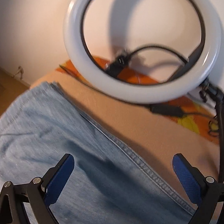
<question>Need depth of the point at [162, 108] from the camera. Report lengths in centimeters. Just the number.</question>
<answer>20.5</answer>
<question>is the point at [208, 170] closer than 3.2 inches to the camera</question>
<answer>no</answer>
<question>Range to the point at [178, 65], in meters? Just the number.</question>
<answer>0.211</answer>
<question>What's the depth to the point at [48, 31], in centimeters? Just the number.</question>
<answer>27.5</answer>
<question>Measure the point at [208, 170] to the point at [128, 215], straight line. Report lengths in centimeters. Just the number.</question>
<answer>16.6</answer>
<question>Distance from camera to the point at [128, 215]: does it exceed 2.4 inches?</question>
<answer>yes</answer>
